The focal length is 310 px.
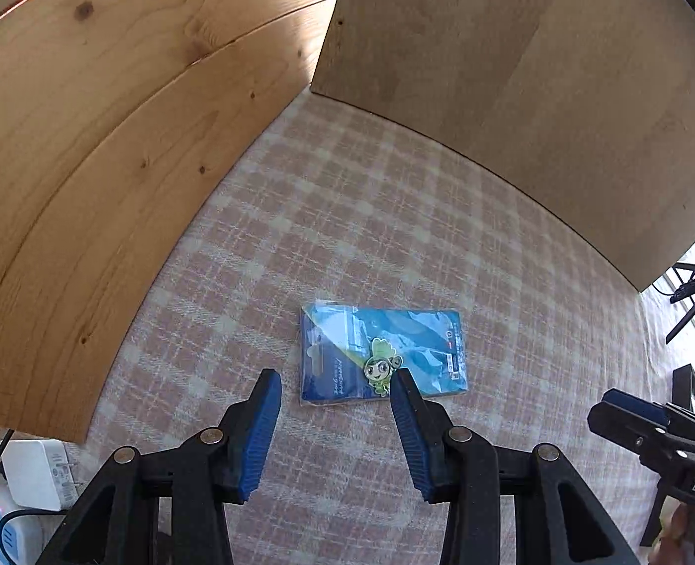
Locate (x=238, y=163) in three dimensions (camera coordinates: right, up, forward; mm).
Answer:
(-85, 94, 217)

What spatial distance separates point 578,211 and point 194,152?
15.27 inches

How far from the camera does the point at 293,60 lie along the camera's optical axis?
0.23m

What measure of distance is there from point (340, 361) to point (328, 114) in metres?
0.23

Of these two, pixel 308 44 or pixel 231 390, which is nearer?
pixel 231 390

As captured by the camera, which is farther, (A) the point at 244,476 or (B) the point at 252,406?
(B) the point at 252,406

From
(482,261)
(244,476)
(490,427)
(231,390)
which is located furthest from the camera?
(482,261)

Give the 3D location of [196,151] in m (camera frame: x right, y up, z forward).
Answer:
(-0.099, 0.088, 0.172)

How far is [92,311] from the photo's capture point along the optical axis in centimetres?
12.1

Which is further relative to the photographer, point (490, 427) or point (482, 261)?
point (482, 261)

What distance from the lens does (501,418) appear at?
0.18 metres

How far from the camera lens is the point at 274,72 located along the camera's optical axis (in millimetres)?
217

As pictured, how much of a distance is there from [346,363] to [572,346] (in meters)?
0.22

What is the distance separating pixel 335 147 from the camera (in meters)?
0.24

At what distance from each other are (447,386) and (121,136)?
0.24 meters

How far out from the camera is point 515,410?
18.5 centimetres

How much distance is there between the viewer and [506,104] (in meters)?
0.23

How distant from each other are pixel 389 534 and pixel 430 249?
19.9 centimetres

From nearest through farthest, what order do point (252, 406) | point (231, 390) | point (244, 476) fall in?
point (244, 476) < point (252, 406) < point (231, 390)

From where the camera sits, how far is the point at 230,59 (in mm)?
161

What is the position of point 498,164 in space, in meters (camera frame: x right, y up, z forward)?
(0.161, 0.127, 0.280)

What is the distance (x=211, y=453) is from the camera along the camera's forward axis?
0.06 meters

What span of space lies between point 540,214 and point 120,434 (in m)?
0.41
